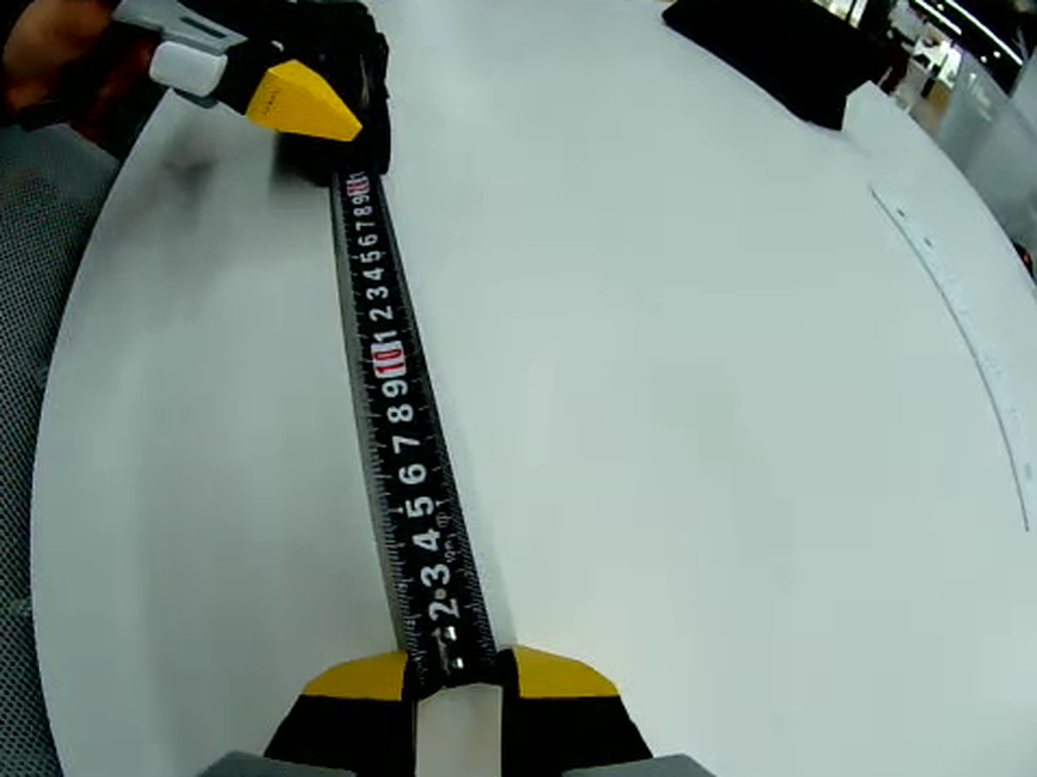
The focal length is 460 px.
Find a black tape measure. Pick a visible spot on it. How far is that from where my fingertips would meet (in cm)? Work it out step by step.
Where the fingertips would meet: pixel (474, 633), depth: about 12.5 cm
Black tape measure: pixel (419, 524), depth: about 11.9 cm
Ahead = object depth - fingertip depth = 11.9 - 12.5 = -0.6 cm
Right of the fingertips: about -1.5 cm
Down from the fingertips: about -3.5 cm
Distance = sqrt(ahead^2 + right^2 + down^2) = sqrt((-0.6)^2 + (-1.5)^2 + (-3.5)^2) = 3.9 cm
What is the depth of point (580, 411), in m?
0.151
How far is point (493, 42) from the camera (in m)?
0.254
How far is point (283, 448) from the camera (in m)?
0.149
